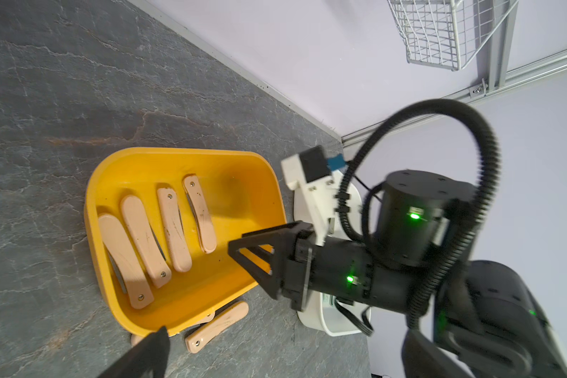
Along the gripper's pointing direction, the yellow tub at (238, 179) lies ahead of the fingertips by 31.2 cm.
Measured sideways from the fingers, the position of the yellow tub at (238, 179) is 6.5 cm to the left.
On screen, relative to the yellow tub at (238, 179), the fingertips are lower.
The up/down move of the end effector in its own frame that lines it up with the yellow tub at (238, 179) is 4.9 cm down.
